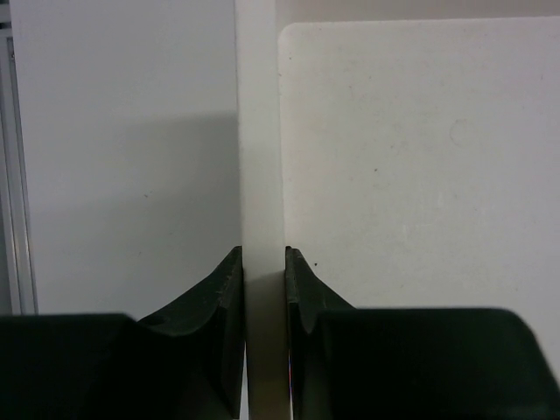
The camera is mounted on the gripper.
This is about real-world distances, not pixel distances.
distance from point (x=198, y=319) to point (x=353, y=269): 9.6cm.
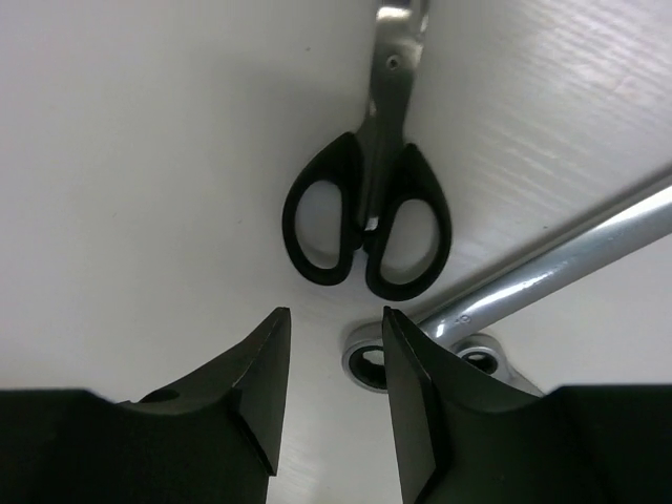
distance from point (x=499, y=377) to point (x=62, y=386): 27.9cm.
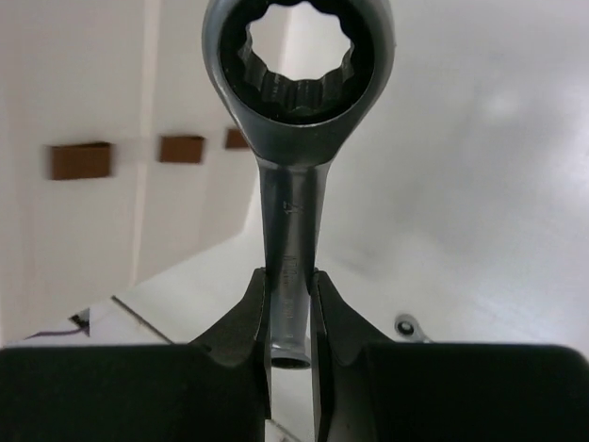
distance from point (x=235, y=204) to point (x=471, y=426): 37.7cm.
